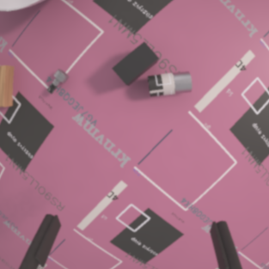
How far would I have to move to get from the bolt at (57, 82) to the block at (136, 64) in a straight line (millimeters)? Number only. 105
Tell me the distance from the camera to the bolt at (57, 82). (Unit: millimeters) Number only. 246
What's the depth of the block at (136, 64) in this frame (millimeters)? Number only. 217
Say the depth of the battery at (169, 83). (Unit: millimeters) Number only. 227
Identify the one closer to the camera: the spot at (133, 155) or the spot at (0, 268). spot at (133, 155)
